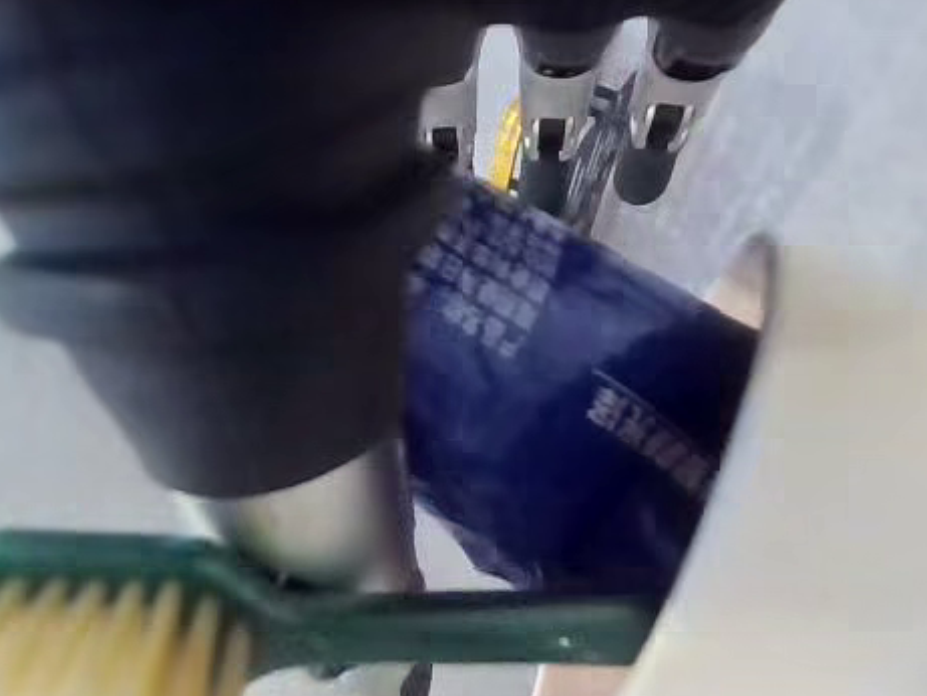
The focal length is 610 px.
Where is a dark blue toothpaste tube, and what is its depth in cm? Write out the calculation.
Pixel: (568, 387)
Edge pixels: (473, 564), (625, 260)
Size in the image = sqrt((625 - 473)**2 + (564 - 260)**2) = 340 px
Physical size ~ 5.6 cm
Depth = focal length * physical size / size in the image = 610 * 5.6 / 340 = 10.0 cm
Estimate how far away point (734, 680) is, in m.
0.07
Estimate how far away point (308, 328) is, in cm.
5.7
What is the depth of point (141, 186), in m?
0.04
